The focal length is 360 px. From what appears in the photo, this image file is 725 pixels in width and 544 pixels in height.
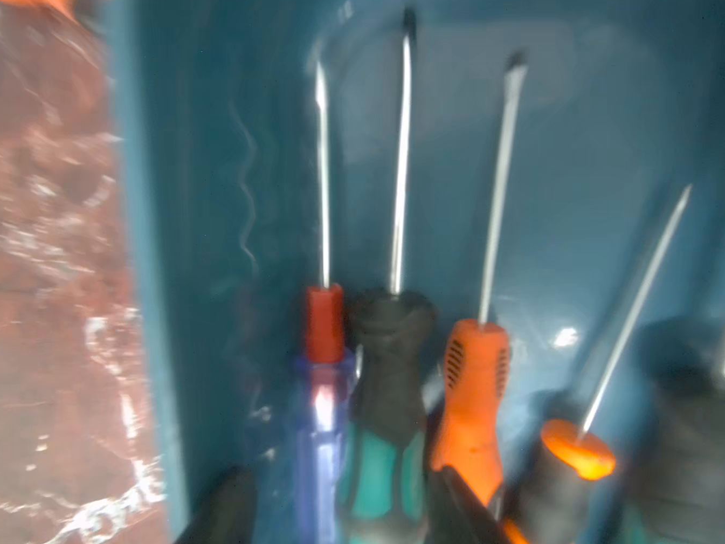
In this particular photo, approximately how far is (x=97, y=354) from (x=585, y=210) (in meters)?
0.194

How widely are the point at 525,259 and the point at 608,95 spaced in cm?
4.7

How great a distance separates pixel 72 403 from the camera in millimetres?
161

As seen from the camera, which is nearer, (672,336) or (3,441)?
(672,336)

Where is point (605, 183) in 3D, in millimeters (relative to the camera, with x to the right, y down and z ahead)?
(70, -24, 111)

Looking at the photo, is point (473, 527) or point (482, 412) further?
point (482, 412)

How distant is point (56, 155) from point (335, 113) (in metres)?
0.113

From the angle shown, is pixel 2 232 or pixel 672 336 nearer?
pixel 672 336

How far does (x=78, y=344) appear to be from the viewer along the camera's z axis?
0.153 m

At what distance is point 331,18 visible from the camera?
10.3 cm

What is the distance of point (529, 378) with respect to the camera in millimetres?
126

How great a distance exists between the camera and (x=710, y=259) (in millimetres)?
111

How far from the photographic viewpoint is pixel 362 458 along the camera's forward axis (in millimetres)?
106

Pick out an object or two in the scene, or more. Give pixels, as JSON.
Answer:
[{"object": "teal box", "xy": [190, 183]}, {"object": "blue clear-handled screwdriver", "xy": [322, 407]}]

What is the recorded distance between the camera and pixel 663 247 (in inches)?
4.42

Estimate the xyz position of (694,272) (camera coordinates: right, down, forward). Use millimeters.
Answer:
(96, 0, 113)

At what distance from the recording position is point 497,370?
114 millimetres

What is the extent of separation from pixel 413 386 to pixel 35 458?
199mm
